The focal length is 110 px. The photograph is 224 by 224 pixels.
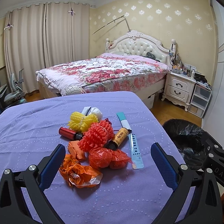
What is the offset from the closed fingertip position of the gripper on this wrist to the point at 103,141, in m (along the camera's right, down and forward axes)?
(-0.009, 0.015, 0.058)

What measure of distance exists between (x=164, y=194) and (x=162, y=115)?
1438mm

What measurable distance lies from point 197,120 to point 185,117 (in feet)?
0.781

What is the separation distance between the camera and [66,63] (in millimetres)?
1714

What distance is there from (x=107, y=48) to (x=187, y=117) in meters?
2.625

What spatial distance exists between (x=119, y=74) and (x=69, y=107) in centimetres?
60.7

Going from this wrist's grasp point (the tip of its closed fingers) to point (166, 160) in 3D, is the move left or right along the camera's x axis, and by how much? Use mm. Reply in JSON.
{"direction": "right", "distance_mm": 54}

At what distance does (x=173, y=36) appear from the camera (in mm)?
1424

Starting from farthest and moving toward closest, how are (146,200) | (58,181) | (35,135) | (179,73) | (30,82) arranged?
(30,82) → (179,73) → (35,135) → (58,181) → (146,200)

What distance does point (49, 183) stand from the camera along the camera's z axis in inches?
2.37

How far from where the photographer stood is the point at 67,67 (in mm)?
1178

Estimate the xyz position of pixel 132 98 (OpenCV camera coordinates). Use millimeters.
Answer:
(86, -57, 438)

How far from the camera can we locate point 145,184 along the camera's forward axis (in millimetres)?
154

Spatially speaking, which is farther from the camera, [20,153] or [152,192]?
[20,153]

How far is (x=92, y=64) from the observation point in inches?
51.72

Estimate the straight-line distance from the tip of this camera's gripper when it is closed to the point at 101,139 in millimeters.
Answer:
64

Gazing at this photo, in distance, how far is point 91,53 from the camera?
2963 mm

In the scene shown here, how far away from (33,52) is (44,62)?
419mm

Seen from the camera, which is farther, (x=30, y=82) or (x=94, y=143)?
(x=30, y=82)

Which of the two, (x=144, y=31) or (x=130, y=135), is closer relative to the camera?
(x=130, y=135)

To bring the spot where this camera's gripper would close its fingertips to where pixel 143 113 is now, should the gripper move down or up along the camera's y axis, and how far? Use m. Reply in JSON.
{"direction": "up", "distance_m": 0.034}

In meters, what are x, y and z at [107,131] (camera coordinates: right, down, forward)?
(-0.009, 0.040, 0.208)

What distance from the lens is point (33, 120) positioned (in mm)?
310

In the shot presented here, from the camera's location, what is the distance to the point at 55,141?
239 millimetres

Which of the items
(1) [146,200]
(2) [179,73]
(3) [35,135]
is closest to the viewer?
(1) [146,200]

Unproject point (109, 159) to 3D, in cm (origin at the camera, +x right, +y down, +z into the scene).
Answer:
(-0.4, 8.0, 16.5)

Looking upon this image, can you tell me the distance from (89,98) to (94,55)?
3198 mm
